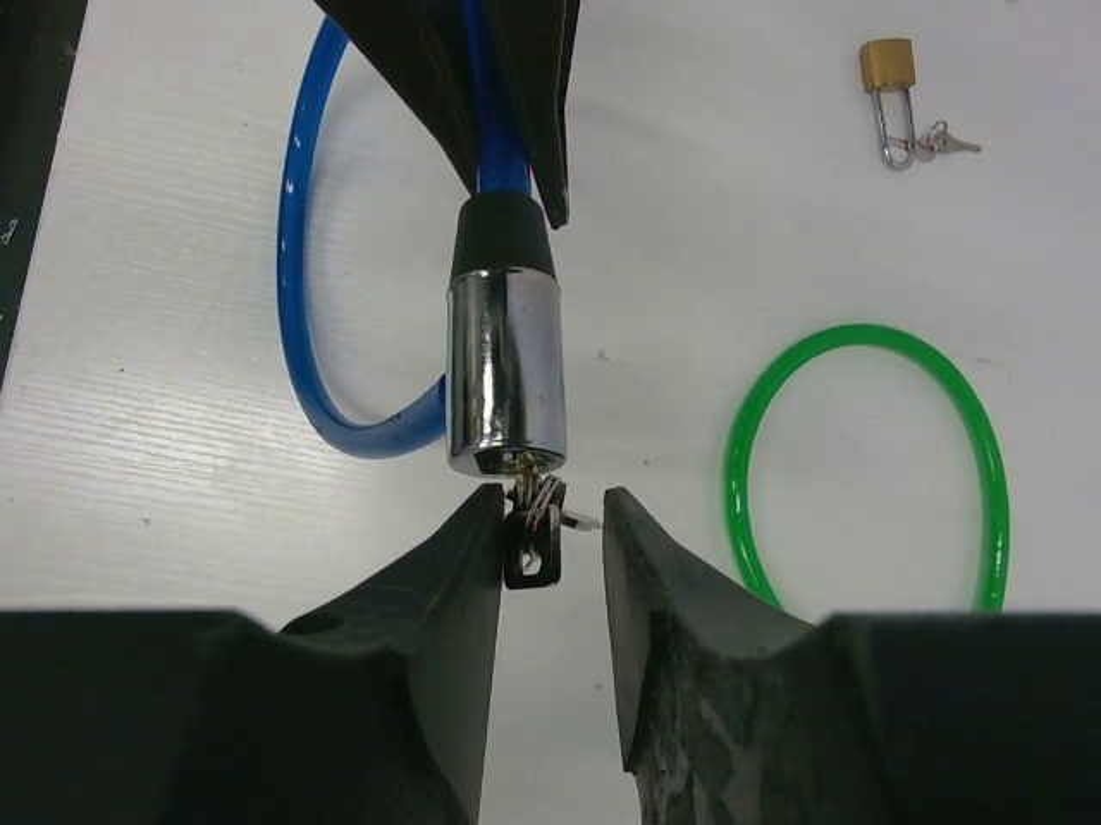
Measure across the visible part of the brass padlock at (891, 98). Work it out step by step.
Real span ≈ 7.2 cm
Opposite edges: (884, 40), (900, 168)
Apparent span = √((900 − 884)² + (168 − 40)²) = 129 px
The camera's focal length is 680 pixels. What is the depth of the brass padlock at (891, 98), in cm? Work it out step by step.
Depth = focal length × real span / apparent span = 680 × 7.2 / 129 = 38.0 cm
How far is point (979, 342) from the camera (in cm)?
40.9
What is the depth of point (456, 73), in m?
0.144
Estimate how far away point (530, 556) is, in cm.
13.8
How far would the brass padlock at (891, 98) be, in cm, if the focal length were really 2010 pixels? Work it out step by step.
Depth = focal length × real span / apparent span = 2010 × 7.2 / 129 = 112.2 cm
